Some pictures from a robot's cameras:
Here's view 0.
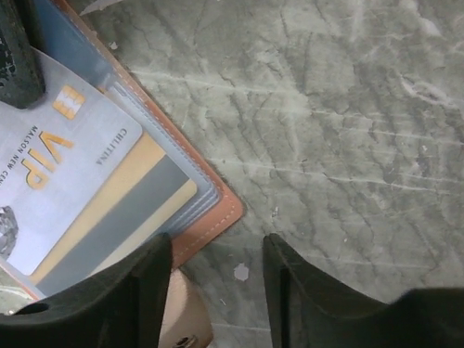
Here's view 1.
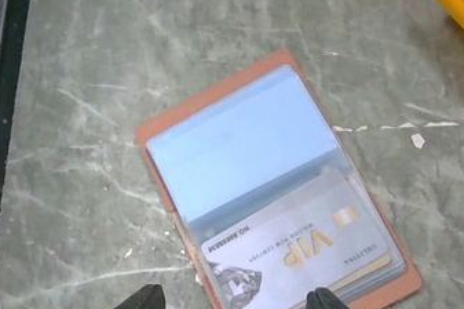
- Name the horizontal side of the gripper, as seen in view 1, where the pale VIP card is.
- Right.
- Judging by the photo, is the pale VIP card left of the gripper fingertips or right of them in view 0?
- Left.
